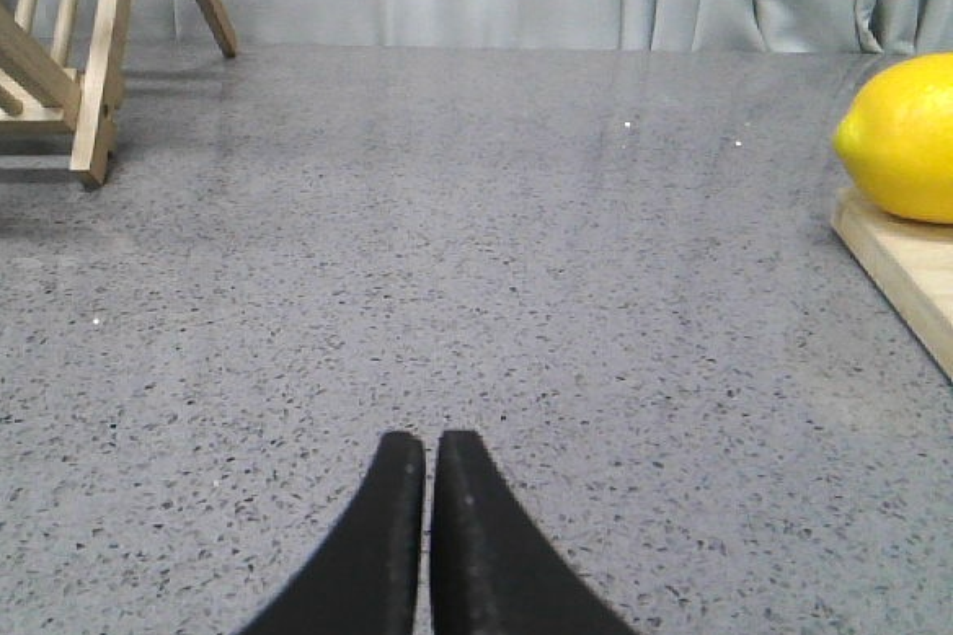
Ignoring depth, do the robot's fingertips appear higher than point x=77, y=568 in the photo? Yes.
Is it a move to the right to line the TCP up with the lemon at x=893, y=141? Yes.
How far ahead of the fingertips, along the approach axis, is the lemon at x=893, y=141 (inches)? 7.5
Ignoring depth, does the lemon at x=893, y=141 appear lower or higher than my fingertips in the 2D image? Higher.
